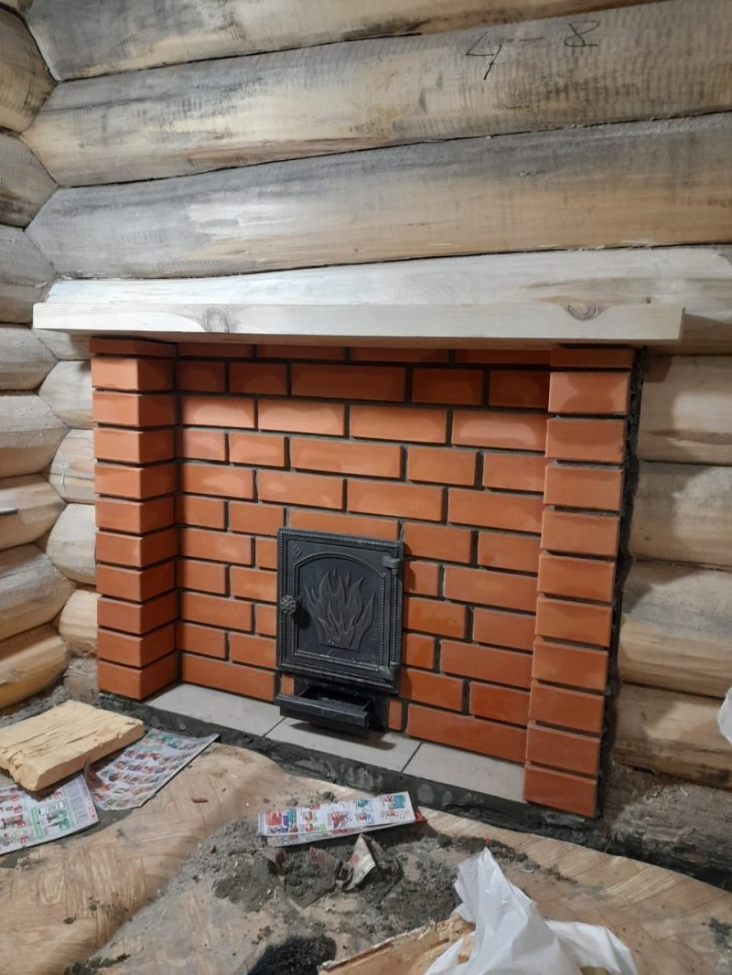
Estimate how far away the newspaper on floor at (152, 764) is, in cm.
210.2
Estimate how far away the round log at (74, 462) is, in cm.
247.9
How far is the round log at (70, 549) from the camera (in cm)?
248.8
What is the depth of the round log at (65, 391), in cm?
244.3
